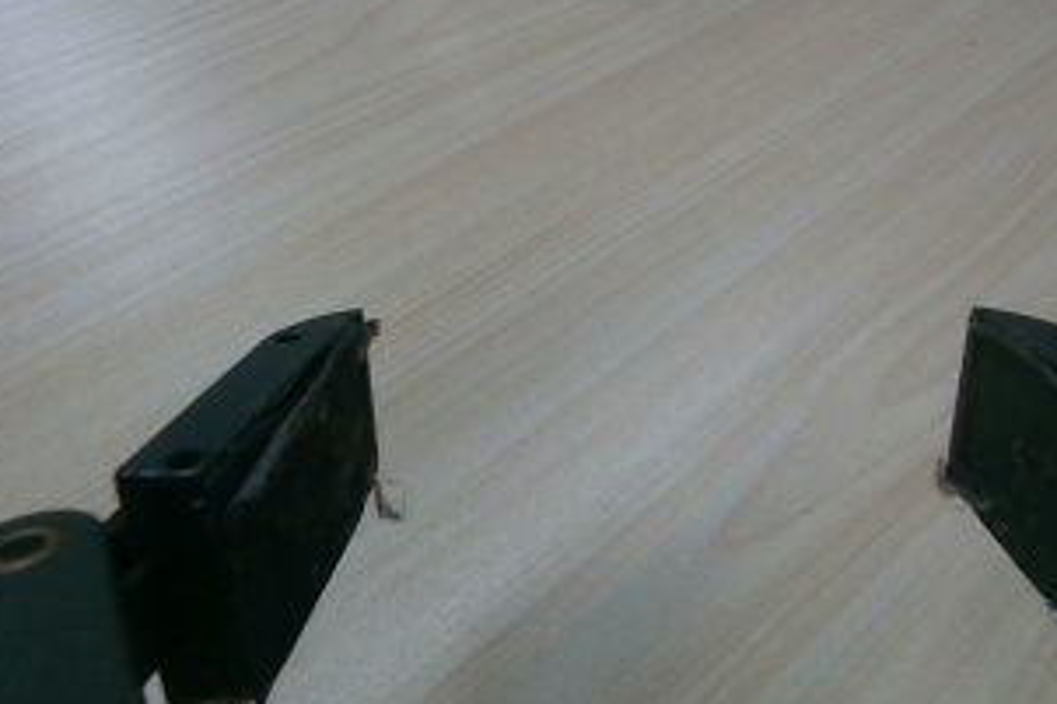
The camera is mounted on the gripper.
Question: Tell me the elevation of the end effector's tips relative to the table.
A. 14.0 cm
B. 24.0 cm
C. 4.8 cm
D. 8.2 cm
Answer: C. 4.8 cm

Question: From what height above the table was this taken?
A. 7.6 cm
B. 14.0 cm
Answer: B. 14.0 cm

